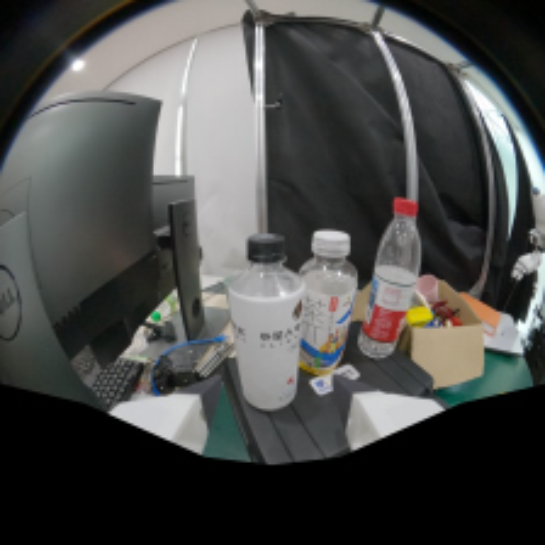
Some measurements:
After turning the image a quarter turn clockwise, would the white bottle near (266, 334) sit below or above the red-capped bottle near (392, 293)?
Above.
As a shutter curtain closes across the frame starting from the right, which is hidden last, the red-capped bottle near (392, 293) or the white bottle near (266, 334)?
The white bottle.
